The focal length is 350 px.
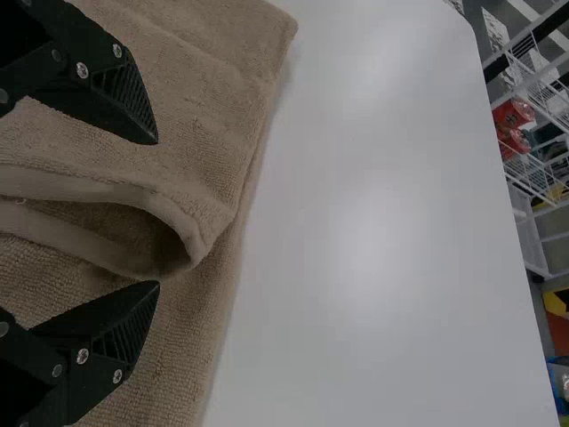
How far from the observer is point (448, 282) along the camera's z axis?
13.72 inches

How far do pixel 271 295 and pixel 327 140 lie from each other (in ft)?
0.58

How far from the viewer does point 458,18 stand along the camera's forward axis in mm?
706

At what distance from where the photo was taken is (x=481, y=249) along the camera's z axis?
0.40m

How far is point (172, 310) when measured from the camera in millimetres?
213

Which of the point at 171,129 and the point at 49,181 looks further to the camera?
the point at 171,129

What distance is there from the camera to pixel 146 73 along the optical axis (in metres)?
0.27

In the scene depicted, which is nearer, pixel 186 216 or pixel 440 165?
pixel 186 216

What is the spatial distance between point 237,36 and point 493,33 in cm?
423.4

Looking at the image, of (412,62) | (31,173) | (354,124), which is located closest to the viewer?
(31,173)

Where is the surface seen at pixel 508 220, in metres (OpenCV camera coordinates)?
(0.288, 0.012, 0.454)

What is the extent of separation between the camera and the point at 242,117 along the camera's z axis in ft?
0.93

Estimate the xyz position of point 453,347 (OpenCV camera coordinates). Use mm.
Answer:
(149, 123, 313)

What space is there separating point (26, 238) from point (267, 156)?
187 mm

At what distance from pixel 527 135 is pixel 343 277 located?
269.3 centimetres

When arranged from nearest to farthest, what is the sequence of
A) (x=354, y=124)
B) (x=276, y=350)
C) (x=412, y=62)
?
1. (x=276, y=350)
2. (x=354, y=124)
3. (x=412, y=62)

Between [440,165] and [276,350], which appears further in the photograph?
[440,165]

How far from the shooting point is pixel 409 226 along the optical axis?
358mm

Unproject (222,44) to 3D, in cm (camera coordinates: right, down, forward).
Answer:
(-6.0, -15.1, 31.6)

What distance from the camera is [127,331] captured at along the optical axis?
0.13m

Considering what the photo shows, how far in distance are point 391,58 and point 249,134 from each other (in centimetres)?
32.6

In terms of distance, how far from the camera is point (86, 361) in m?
0.11

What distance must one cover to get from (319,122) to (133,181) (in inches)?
8.26
